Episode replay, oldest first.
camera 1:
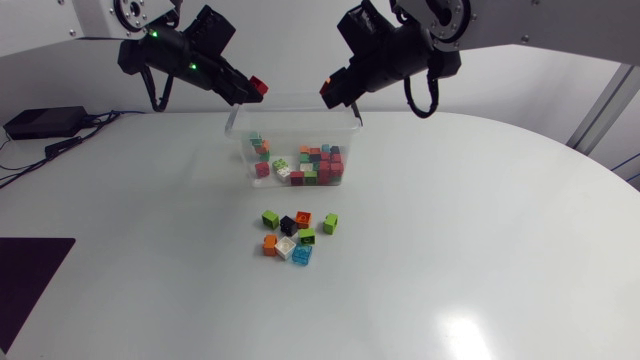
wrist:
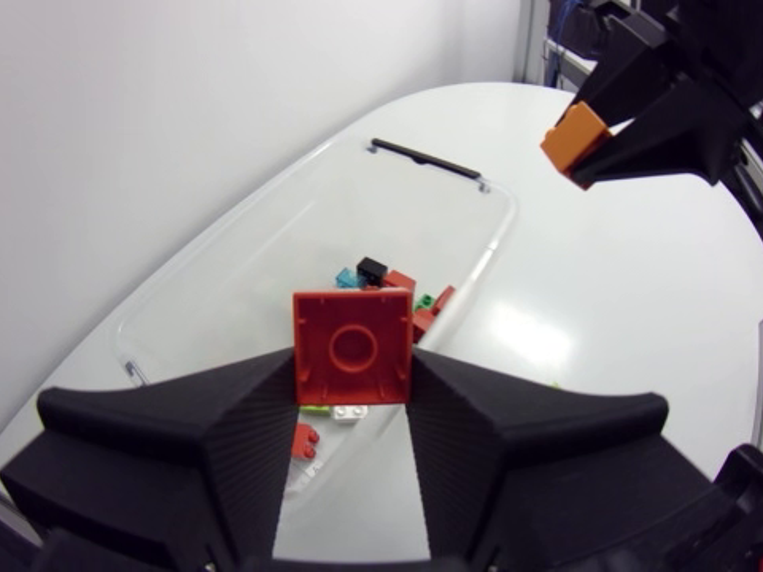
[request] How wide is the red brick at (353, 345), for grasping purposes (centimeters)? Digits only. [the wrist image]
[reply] 3.0
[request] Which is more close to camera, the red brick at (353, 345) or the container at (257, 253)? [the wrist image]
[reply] red brick
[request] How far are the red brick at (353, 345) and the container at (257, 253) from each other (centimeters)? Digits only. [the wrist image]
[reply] 22.5
